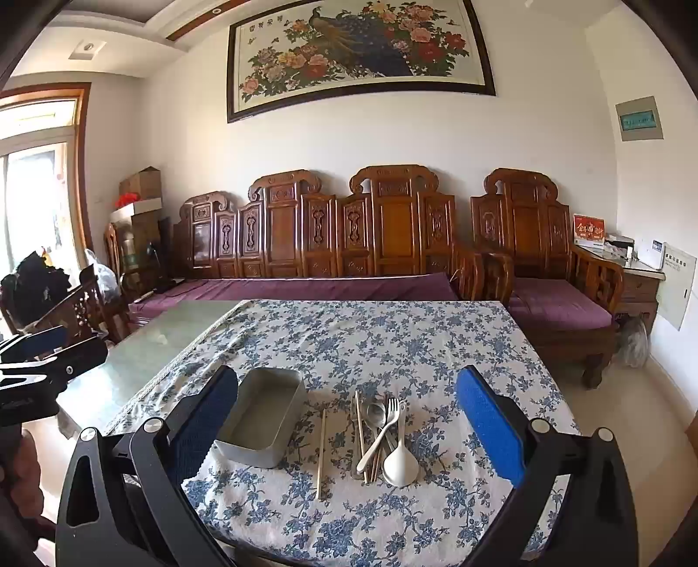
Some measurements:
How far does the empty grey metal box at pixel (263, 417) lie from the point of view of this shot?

46.6 cm.

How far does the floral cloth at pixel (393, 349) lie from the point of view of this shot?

66.1 cm.

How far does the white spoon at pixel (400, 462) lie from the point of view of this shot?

33.3 cm.

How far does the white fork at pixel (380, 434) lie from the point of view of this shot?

39.8 cm.

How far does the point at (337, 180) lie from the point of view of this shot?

156.2 cm.

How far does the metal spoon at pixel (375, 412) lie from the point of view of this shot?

44.4 cm.

